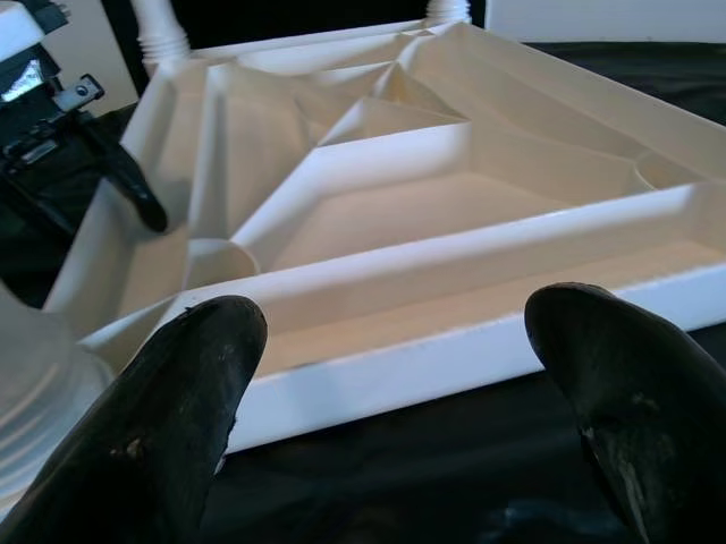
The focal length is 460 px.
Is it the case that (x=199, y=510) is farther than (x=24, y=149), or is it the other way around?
(x=24, y=149)

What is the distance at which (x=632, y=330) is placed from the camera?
7.4cm

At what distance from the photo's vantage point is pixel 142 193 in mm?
256

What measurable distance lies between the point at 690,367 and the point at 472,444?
12.4cm

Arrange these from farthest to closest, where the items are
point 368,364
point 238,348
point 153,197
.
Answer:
point 153,197, point 368,364, point 238,348

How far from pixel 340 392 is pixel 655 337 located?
12.5 centimetres

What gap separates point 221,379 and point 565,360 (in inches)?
2.46

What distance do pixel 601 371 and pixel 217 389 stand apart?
0.063 m

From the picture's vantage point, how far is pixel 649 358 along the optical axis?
0.068 metres

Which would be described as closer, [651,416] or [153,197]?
[651,416]

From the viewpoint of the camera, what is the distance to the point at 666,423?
0.061m

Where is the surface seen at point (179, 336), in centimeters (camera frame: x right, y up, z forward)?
(-3.1, -1.2, 7.7)

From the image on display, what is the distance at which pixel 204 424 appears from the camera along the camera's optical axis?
0.071 m

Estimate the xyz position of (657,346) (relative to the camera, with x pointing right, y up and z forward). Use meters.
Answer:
(0.045, -0.012, 0.069)

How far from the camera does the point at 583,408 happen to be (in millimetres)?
79

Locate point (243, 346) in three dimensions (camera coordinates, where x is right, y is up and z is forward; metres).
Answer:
(-0.023, -0.015, 0.089)

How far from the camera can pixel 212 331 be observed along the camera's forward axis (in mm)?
81

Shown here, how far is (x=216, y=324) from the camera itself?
0.274 feet

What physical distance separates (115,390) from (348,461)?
12.8 centimetres

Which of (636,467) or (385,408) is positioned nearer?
(636,467)

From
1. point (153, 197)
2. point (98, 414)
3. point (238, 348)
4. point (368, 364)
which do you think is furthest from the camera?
point (153, 197)

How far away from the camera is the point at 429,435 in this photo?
181 mm
